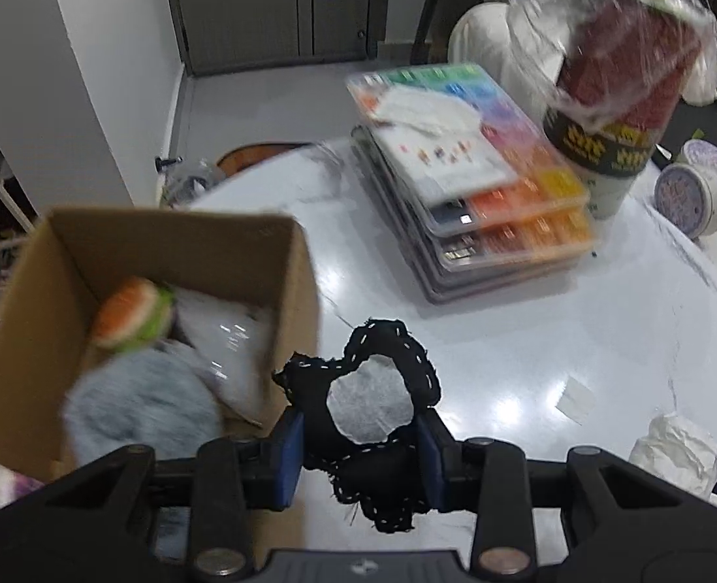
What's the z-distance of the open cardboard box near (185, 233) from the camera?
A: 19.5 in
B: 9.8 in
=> B
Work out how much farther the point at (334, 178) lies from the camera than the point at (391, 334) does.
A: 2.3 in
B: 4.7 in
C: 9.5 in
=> C
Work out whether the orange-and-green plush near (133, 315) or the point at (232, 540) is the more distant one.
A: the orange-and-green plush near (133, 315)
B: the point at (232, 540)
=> A
